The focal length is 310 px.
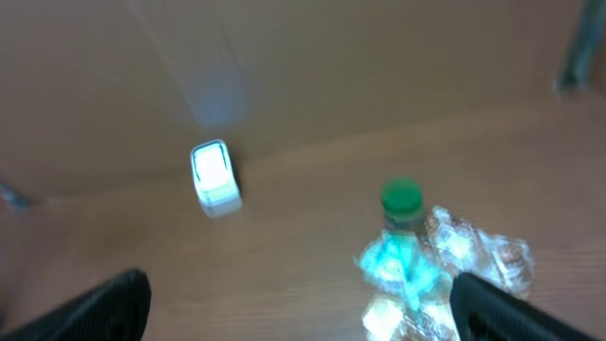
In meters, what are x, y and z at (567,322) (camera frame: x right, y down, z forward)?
(0.339, 0.194, 0.398)

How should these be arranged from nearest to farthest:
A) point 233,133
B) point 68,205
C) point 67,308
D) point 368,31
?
point 67,308 < point 368,31 < point 233,133 < point 68,205

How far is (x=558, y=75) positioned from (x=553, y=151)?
0.607ft

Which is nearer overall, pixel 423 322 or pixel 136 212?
pixel 423 322

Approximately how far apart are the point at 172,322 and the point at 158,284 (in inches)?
3.73

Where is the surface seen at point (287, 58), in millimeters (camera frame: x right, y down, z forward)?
(-31, -227, 633)

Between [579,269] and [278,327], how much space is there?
0.443 m

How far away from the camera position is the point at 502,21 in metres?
0.577

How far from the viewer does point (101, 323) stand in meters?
0.073

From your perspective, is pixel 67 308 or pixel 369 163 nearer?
pixel 67 308

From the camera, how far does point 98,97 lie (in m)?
0.703

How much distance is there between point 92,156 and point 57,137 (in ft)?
0.290

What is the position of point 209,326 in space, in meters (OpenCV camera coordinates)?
(-0.158, 0.262, 0.525)

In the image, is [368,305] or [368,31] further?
[368,31]

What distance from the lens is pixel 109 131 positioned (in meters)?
0.774

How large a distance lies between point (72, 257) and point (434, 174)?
33.12 inches

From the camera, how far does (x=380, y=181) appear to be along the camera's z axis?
25.49 inches

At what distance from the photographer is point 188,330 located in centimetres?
52.8

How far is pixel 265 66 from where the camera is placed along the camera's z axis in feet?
2.116

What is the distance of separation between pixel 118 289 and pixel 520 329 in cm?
9.4

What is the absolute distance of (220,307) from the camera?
21.42 inches

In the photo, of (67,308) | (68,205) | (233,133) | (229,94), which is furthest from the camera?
(68,205)

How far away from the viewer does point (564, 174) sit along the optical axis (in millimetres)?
544
